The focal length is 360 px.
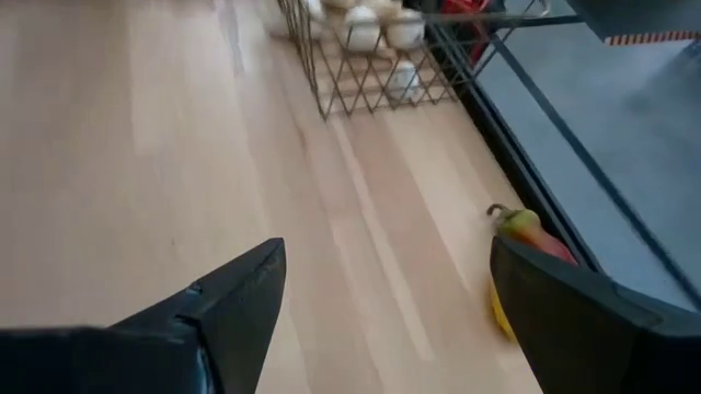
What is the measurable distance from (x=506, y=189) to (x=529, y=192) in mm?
21

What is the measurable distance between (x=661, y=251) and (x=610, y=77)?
1.06 meters

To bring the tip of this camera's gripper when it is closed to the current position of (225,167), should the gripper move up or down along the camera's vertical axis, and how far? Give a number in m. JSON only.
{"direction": "up", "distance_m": 0.043}

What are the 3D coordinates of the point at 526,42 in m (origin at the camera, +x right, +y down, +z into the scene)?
(0.993, -0.872, 1.994)

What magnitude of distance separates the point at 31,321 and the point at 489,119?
1.352 ft

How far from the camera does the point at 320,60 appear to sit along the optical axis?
39.4 cm

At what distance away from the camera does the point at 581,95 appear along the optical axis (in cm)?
183.4

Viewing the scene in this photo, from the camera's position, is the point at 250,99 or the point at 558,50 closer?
the point at 250,99

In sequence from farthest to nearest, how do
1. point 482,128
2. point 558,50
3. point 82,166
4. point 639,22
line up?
point 639,22
point 558,50
point 482,128
point 82,166

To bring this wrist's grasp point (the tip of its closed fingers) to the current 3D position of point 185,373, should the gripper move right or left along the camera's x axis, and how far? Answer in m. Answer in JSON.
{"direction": "left", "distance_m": 0.037}

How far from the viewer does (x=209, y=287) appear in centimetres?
7.4

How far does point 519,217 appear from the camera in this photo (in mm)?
303

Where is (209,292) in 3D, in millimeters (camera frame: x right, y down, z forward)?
(-28, 19, 71)

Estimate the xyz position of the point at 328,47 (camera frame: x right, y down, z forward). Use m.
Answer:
(-0.025, -0.170, 0.405)

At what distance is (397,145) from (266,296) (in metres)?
0.28

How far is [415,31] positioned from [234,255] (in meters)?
0.31

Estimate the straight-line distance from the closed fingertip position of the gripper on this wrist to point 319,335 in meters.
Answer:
0.17

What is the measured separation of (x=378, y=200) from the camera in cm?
31.8

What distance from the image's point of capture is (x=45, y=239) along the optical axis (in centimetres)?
25.5

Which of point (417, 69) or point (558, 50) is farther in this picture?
point (558, 50)

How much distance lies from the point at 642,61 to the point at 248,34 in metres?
2.59

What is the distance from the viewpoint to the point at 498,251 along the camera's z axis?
10.0 cm

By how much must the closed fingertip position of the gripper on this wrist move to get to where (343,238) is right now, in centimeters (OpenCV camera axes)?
(-1.6, 1.6, 18.5)

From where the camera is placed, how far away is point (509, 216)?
31.1cm

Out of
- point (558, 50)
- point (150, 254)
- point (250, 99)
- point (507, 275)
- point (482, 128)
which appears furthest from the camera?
point (558, 50)

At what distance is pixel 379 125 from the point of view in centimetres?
36.4
